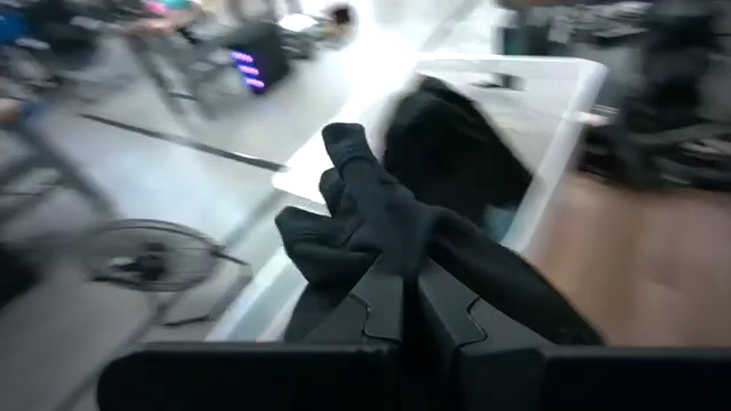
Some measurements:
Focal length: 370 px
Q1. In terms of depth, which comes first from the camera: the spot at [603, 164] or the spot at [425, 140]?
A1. The spot at [425, 140].

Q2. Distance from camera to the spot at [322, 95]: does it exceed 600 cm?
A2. No.

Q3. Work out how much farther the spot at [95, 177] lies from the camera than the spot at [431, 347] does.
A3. Approx. 283.4 cm.

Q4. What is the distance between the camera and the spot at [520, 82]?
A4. Approx. 57.6 cm.

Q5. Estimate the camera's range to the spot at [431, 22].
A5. Approx. 364.8 cm.

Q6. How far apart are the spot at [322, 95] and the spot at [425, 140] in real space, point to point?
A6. Approx. 266.0 cm.

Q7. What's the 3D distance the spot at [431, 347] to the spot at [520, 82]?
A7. Approx. 59.4 cm.

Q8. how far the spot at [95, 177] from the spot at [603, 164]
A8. Approx. 344.2 cm.

